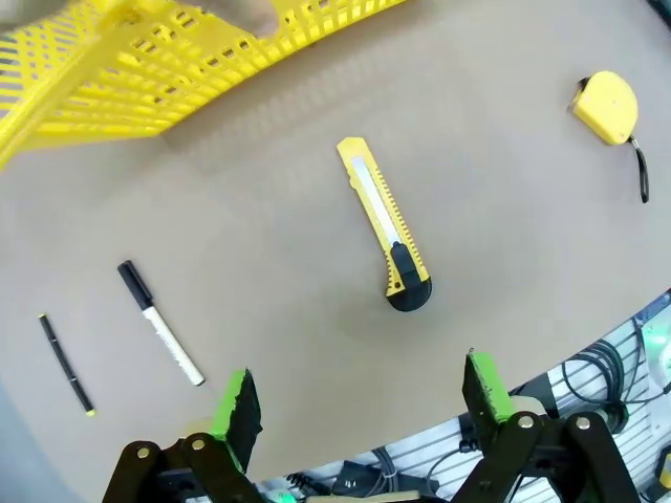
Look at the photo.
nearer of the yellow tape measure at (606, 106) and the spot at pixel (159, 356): The yellow tape measure at (606, 106).
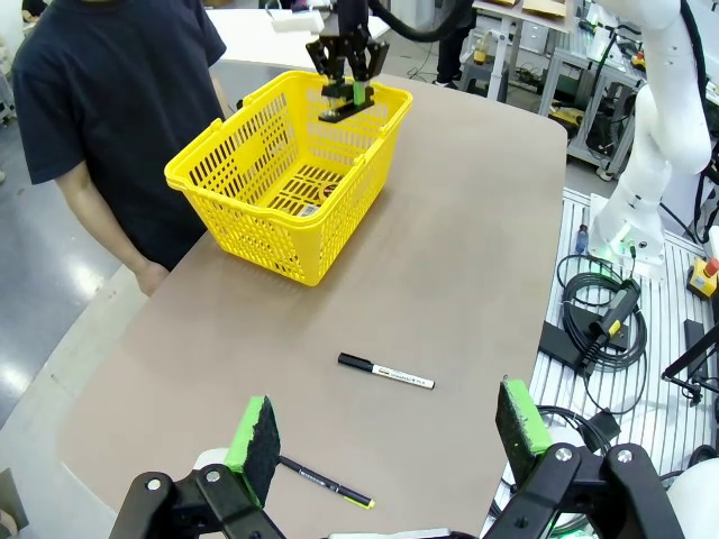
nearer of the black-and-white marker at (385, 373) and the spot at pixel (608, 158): The black-and-white marker at (385, 373).
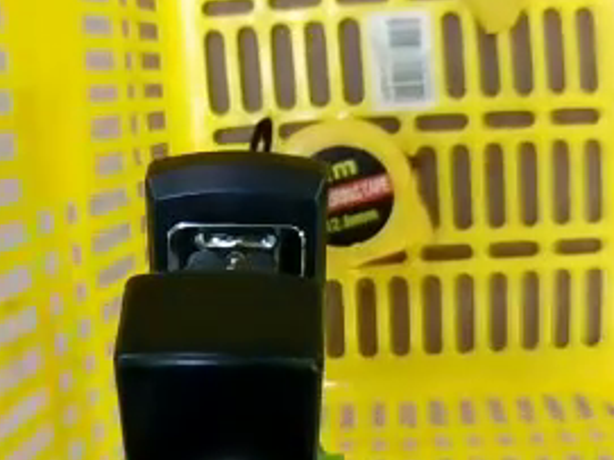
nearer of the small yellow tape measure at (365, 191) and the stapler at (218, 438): The stapler.
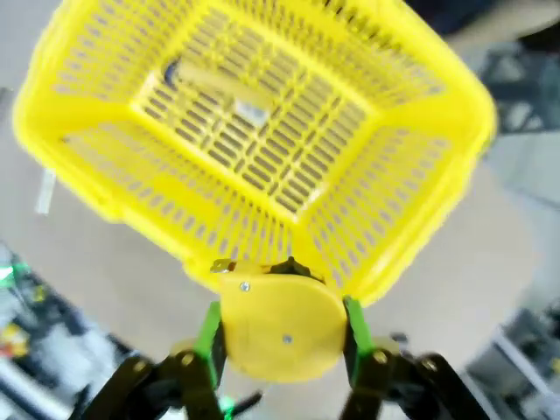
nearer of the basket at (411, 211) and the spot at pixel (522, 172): The basket at (411, 211).
